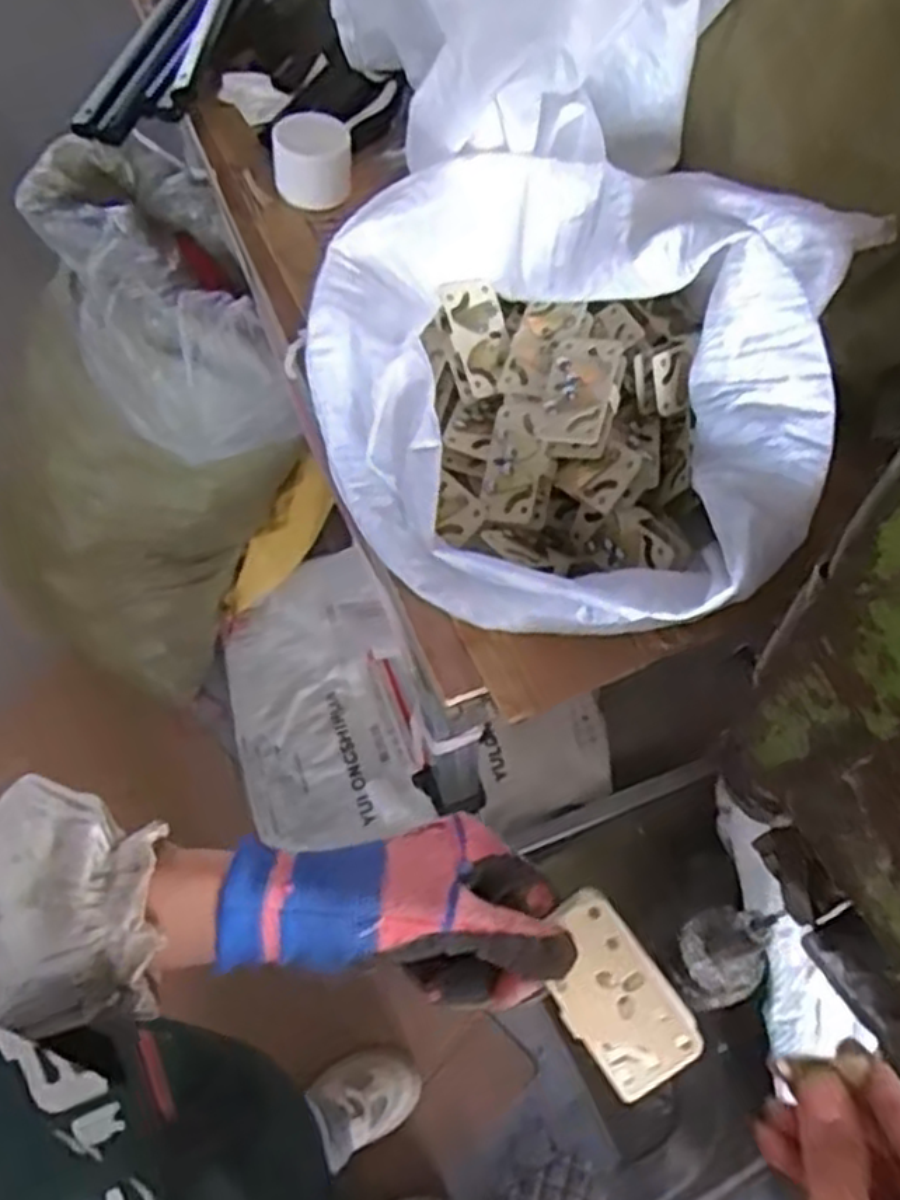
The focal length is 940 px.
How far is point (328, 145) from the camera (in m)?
0.798
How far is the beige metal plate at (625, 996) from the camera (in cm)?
40.2
